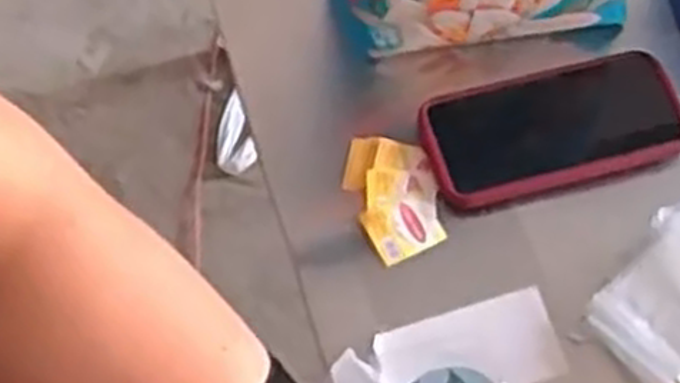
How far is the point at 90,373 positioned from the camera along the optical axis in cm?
36.8

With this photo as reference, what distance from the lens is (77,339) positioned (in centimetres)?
36.3

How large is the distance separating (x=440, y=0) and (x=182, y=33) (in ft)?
2.426

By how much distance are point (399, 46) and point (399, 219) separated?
0.418ft

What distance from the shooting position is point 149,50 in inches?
53.69

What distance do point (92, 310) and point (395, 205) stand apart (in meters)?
0.334

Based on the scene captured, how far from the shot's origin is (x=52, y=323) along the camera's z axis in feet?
1.188

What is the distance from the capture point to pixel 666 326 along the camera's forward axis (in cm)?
61.3

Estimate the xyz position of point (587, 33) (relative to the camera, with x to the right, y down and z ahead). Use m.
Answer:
(0.178, -0.114, 0.750)

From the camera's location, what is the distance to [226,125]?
1.280 meters

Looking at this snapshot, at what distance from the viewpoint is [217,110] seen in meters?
1.334

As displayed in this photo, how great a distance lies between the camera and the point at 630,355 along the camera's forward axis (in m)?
0.604

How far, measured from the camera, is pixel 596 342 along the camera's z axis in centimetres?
62.1

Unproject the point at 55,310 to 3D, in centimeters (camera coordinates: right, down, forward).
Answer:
(-9.3, 3.9, 36.1)

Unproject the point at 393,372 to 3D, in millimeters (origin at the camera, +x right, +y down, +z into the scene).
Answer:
(32, 105, 617)
